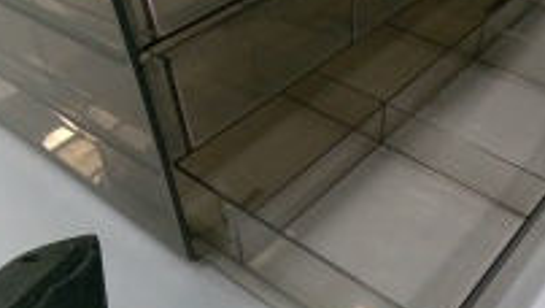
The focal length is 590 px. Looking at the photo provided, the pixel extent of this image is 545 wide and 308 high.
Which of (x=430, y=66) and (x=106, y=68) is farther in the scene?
(x=430, y=66)

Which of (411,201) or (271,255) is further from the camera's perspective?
(411,201)

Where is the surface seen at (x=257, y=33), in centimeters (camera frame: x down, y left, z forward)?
(-3.3, 0.4, 16.8)

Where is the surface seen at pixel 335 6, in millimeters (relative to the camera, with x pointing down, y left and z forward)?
(-46, -20, 189)

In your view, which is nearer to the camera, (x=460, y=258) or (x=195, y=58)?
(x=195, y=58)

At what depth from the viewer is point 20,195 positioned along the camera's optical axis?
21.1 cm

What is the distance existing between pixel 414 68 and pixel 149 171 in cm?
13.3

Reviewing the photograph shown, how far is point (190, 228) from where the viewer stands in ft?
0.575

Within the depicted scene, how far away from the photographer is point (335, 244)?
0.183 metres

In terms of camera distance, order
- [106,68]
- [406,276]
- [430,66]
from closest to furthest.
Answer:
1. [106,68]
2. [406,276]
3. [430,66]

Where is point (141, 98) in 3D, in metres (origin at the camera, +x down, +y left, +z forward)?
(-0.013, 0.031, 0.146)

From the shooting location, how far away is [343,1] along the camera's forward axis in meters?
0.191

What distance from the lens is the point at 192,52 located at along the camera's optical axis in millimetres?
151

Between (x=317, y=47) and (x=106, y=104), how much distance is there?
0.222 feet

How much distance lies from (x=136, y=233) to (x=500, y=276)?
116 mm

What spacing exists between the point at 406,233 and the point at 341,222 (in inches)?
0.84

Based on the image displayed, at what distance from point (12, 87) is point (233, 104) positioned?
0.088 meters

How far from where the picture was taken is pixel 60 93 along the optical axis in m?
0.181

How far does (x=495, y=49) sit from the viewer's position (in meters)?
0.263

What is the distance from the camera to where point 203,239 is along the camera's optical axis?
0.588 ft

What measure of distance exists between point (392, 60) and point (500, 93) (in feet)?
0.156

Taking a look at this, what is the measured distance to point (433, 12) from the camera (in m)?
0.281

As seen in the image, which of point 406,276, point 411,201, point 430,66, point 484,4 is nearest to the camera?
point 406,276
